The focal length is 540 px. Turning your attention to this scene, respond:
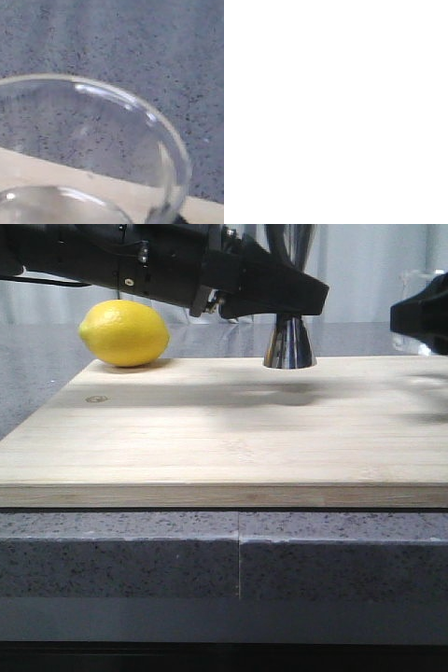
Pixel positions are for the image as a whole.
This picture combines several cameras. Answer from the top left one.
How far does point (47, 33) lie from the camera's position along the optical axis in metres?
0.405

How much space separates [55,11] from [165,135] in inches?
9.31

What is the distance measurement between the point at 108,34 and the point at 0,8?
9.8cm

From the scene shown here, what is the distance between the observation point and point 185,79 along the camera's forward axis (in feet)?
1.175

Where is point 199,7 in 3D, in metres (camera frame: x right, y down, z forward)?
(0.073, -0.089, 0.467)

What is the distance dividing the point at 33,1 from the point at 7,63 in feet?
0.379

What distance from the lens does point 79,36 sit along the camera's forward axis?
403 millimetres

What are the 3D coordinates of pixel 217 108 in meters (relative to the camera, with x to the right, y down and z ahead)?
(0.062, -0.002, 0.330)

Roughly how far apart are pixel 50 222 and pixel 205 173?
0.157m

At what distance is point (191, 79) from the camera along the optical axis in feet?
1.177

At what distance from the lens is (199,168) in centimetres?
27.9

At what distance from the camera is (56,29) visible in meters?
0.412

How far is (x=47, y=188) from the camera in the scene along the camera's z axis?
0.435ft

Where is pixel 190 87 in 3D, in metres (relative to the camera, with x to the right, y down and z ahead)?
(0.049, -0.015, 0.350)

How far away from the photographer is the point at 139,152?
19.8 cm

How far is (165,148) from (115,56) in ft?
0.552

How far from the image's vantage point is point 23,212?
0.131m

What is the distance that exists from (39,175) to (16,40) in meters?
0.272
